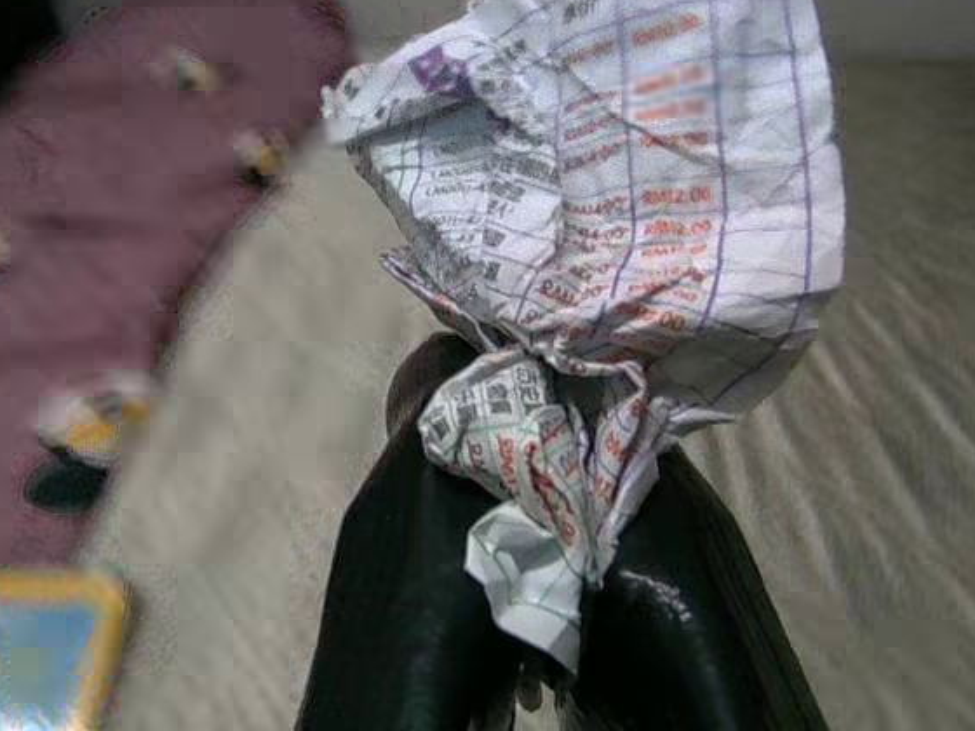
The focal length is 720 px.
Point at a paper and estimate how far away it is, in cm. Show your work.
Position in the image: (601, 157)
Endpoints: (442, 319), (842, 197)
Apparent size = √((842 - 442)² + (319 - 197)²) = 418 px
True size ≈ 4.1 cm
Depth = focal length · true size / apparent size = 720 · 4.1 / 418 = 7.1 cm
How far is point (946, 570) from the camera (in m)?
0.474
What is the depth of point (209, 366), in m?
0.632
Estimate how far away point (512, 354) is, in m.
0.069
